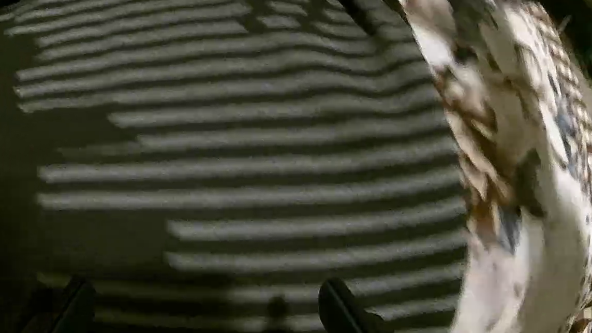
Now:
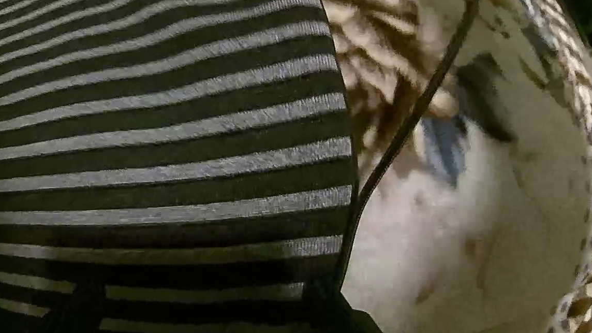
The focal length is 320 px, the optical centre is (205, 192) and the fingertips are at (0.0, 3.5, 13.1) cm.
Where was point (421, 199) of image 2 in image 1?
[496, 266]
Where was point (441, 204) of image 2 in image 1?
[506, 268]
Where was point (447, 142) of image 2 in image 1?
[511, 223]
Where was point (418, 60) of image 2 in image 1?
[497, 164]
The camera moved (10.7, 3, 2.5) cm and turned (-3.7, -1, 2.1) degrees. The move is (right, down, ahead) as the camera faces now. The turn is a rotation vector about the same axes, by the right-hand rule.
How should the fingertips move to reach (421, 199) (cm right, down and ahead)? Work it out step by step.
Same point in image 1: (496, 266)
Lens distortion: too large to triangulate
Estimated depth ≈ 12.0 cm
Right of the camera ≈ 9.7 cm
Down from the camera ≈ 0.3 cm
From the fingertips = (right, down, depth) - fingertips = (9.7, 0.3, 12.0) - (0.0, 3.5, 13.1) = (9.7, -3.2, -1.1) cm
Between the fingers? no
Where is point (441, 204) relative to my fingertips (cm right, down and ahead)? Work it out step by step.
Same point in image 1: (506, 268)
Lens distortion: too large to triangulate
Estimated depth ≈ 11.7 cm
Right of the camera ≈ 10.8 cm
Down from the camera ≈ 0.5 cm
From the fingertips = (right, down, depth) - fingertips = (10.8, 0.5, 11.7) - (0.0, 3.5, 13.1) = (10.8, -3.0, -1.4) cm
Between the fingers? no
